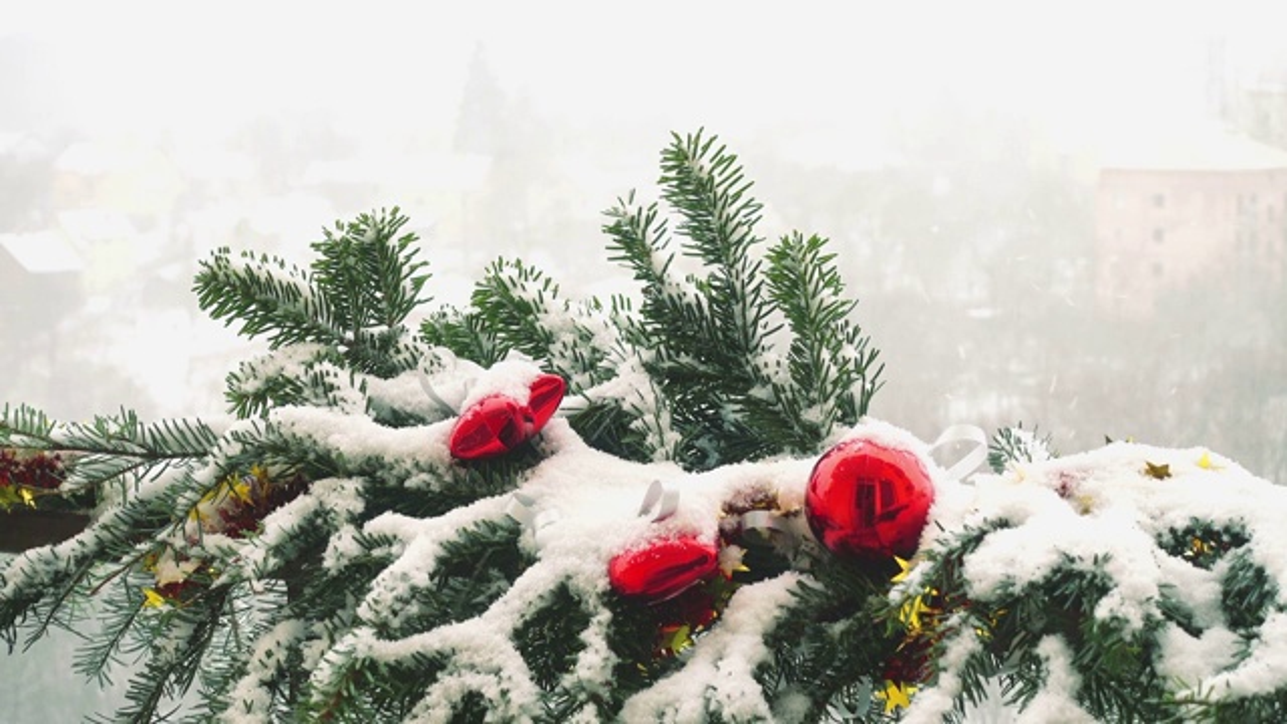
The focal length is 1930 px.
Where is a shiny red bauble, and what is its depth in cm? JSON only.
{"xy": [869, 499], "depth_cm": 93.6}
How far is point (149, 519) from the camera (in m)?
1.112
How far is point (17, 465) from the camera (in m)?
1.190
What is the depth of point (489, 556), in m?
1.003
